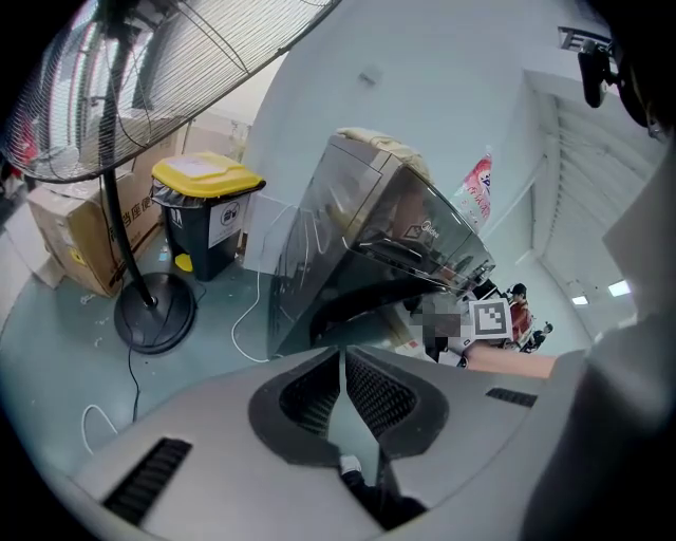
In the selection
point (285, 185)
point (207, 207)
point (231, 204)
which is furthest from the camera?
point (285, 185)

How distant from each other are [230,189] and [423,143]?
1.009m

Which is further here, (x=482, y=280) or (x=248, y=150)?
(x=248, y=150)

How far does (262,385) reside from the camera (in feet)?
0.194

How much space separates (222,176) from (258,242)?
0.380 metres

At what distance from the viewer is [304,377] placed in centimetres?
7.1

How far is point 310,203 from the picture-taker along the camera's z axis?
19.10 inches

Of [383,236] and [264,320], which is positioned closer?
[383,236]

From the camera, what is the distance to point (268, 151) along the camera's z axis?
0.601 m

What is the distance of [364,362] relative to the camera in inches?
3.30

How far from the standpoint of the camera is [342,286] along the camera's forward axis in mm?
285

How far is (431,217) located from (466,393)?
224 mm

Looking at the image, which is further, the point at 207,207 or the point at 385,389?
the point at 207,207

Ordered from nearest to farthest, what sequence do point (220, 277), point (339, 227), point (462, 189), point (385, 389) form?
point (385, 389) → point (339, 227) → point (462, 189) → point (220, 277)

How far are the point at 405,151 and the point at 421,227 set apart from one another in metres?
0.208

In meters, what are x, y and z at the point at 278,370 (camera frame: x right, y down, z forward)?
(-0.032, 0.054, 0.073)

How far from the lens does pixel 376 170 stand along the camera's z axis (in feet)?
0.629

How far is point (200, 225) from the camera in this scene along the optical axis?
49.9 centimetres

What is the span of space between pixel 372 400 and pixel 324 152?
0.627 metres

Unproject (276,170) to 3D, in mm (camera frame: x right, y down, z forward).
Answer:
(-293, -460, 650)

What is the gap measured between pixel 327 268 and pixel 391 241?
0.110 m

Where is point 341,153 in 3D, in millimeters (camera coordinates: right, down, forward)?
(7, -269, 325)

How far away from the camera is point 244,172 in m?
0.584
